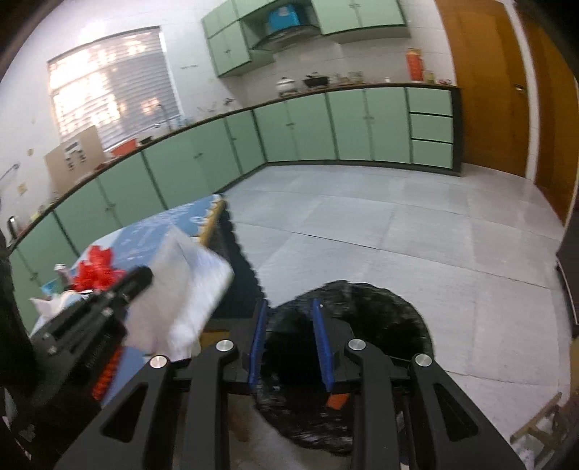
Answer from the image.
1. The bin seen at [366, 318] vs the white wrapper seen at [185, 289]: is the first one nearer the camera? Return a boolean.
False
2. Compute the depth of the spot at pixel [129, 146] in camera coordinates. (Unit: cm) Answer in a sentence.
The camera sees the spot at pixel [129, 146] at a depth of 133.2 centimeters.
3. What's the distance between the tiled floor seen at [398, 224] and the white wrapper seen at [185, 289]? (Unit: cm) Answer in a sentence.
The white wrapper seen at [185, 289] lies at a distance from the tiled floor seen at [398, 224] of about 118.4 centimeters.
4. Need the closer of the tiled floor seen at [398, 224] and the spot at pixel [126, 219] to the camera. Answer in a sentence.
When the tiled floor seen at [398, 224] and the spot at pixel [126, 219] are compared by distance to the camera, the closer is the tiled floor seen at [398, 224].
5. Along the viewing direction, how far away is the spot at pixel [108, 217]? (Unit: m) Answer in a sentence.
The estimated depth of the spot at pixel [108, 217] from the camera is 1.278 meters.
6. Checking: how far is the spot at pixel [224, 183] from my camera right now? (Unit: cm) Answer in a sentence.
In this image, the depth of the spot at pixel [224, 183] is roughly 214.9 centimeters.
